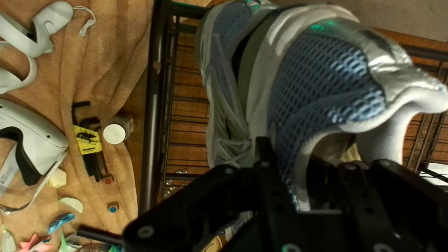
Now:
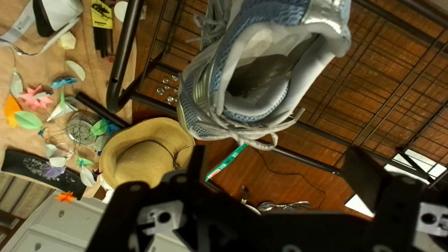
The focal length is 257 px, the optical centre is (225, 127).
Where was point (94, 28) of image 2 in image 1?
[84, 156]
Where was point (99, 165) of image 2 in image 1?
out of view
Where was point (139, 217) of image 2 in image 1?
on the gripper
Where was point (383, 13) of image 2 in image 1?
hidden
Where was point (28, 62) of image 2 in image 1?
[17, 214]
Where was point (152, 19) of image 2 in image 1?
[140, 127]
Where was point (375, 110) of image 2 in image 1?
hidden
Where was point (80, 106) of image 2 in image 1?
[84, 240]
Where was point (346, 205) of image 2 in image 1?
hidden
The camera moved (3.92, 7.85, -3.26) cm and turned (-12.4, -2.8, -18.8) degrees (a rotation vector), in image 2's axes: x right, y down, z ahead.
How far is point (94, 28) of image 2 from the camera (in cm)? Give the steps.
Same point in image 1: (84, 156)
Lens distortion: small
Without the rotation = (84, 156) rotated by (12.4, 2.8, 18.8) degrees = (105, 56)
Shift in y = 56 − 28 = 28 px
Pixels from centre = 56 − 127 = -71 px
Depth = (focal length × move down − pixels from centre × move ahead) ÷ shift = (257 × 7.85 − (-71) × (-3.26)) ÷ 28 = (2017.45 − 231.46) ÷ 28 = 1785.99 ÷ 28 = 63.8 cm
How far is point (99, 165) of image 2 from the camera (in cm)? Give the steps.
Same point in image 1: out of view, so can't triangulate
Estimated depth ≈ 81.3 cm
